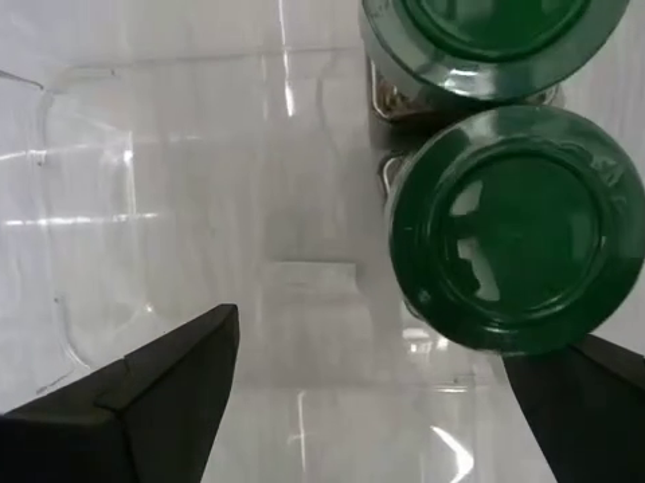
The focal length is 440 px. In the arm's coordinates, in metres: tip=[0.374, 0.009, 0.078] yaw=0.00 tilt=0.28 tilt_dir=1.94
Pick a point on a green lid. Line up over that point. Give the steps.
Green lid: pixel (519, 230)
Where the gripper would land: (373, 273)
Offset right in the picture ≈ 0.024 m
Offset up in the picture ≈ 0.025 m
Picture right, in the arm's axes = (cos(yaw), sin(yaw)) = (cos(0.00), sin(0.00)) = (1.000, 0.000)
Picture up, in the arm's axes = (-sin(yaw), cos(yaw)) = (0.000, 1.000)
Move = offset right × picture right + offset up × picture up = 0.024 × (1.000, 0.000) + 0.025 × (0.000, 1.000) = (0.024, 0.025) m
Goal = tip + move = (0.374, 0.009) + (0.024, 0.025) = (0.398, 0.034) m
Distance to move = √(0.024² + 0.025²) = 0.035 m
Lined up before the move (within 0.02 m)? 0.035 ≥ 0.02, so no
